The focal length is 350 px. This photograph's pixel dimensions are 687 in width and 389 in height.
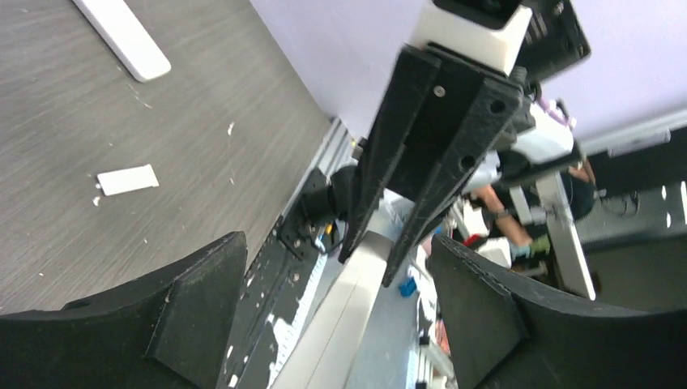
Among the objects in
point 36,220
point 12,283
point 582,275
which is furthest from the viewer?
point 582,275

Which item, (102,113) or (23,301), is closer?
(23,301)

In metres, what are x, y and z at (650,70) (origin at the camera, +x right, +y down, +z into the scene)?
(0.574, -0.234, 0.648)

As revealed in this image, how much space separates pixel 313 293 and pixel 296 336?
0.080m

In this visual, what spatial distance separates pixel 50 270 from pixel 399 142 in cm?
32.4

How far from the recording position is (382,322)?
0.731m

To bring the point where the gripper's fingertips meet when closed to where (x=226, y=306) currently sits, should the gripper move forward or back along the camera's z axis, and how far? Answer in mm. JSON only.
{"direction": "back", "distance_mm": 27}

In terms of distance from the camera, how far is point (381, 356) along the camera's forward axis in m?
0.687

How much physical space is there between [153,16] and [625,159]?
3.308 ft

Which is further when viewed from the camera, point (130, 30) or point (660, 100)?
point (660, 100)

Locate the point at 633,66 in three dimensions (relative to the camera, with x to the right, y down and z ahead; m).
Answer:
(0.545, -0.242, 0.652)

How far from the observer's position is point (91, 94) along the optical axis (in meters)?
0.381

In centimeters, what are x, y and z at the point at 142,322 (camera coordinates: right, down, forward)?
(-4.1, 2.6, 7.1)

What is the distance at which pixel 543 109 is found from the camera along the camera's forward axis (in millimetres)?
433

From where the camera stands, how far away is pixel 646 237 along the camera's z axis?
3919 millimetres

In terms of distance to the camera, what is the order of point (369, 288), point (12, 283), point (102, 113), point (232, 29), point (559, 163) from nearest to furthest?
point (369, 288) < point (12, 283) < point (102, 113) < point (559, 163) < point (232, 29)

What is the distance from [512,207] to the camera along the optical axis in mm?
1494

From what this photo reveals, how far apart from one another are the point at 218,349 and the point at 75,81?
39.5cm

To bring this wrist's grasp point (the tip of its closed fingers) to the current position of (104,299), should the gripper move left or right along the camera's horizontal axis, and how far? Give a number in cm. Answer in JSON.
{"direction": "left", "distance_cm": 4.9}

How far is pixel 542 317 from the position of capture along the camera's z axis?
66mm

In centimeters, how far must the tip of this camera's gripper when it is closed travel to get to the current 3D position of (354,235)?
4.4

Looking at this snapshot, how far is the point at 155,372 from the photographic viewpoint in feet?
0.252

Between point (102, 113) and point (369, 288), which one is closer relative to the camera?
point (369, 288)

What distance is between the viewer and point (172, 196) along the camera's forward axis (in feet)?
1.393

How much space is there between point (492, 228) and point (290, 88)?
3.890ft

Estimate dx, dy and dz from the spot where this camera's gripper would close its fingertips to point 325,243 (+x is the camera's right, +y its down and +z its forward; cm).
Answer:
(-3.1, 7.0, 49.6)

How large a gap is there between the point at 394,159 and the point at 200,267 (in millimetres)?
125
